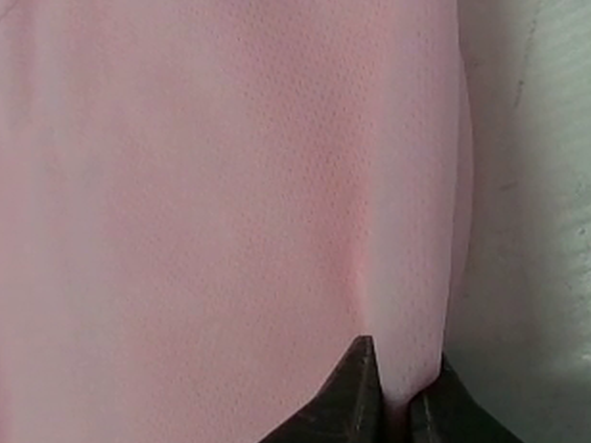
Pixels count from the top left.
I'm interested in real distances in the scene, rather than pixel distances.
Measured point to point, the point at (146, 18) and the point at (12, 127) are 0.06 m apart.
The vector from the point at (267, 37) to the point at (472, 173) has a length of 0.05 m.
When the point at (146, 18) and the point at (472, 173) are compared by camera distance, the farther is the point at (146, 18).
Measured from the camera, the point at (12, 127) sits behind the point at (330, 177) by 0.07 m.
